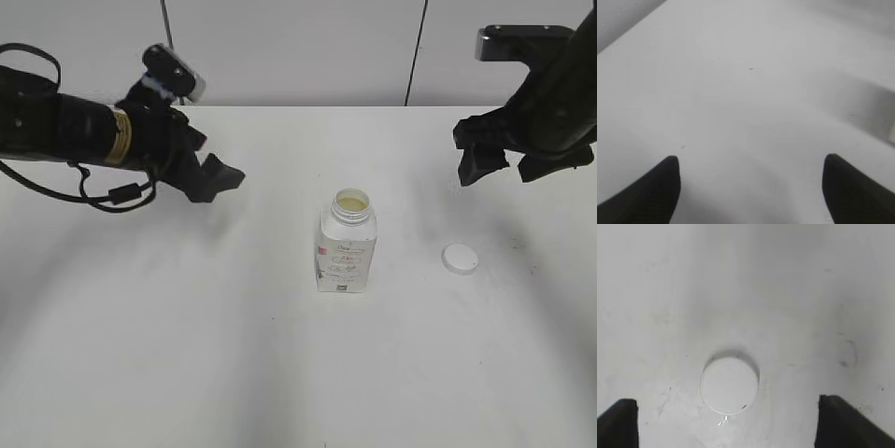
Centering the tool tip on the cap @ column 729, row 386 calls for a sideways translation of 3 millimeters to the right.
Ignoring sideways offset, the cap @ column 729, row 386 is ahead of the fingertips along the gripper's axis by 102 millimeters.
